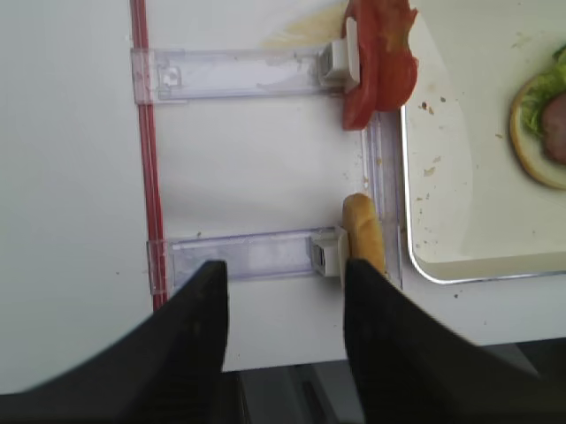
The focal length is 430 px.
Prompt: On which side, left or right, of the fingers is the meat patty located at (x=551, y=118)?
Response: Right.

Prompt: Please report the up or down distance, in the wrist camera image, between the gripper's pointing line and the meat patty located at (x=551, y=118).
Response: Up by 4mm.

Prompt: How far forward until the jaws are level with the lettuce located at (x=549, y=84)?
Response: ~218mm.

Prompt: Teleop question: on the wrist feed, do I drive up or down to aim at the lettuce located at (x=549, y=84)?
Response: Up.

Prompt: Where does the lettuce located at (x=549, y=84) sit, left or right, with respect to the gripper?
Response: Right.

